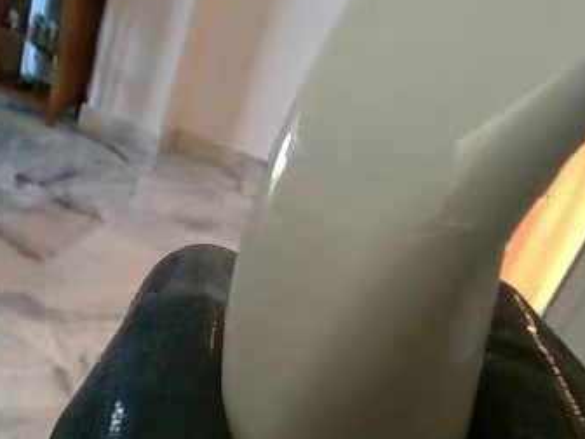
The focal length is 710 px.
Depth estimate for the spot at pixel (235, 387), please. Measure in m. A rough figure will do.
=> 0.06 metres.
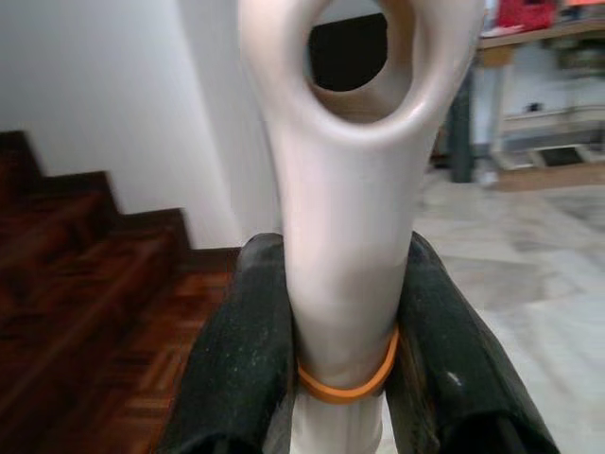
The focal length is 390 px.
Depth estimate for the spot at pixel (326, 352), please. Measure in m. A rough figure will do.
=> 0.07 metres.
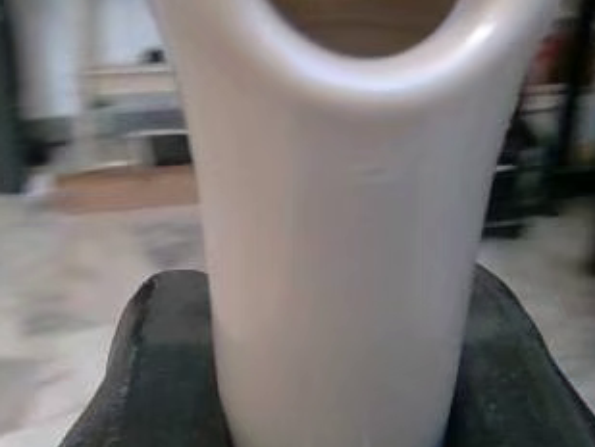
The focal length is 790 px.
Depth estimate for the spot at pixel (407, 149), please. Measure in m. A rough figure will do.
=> 0.06 metres.
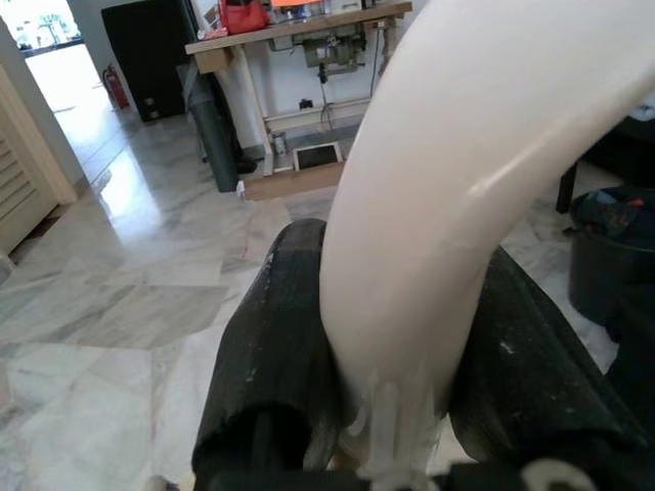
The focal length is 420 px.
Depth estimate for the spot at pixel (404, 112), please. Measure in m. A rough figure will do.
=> 0.08 metres.
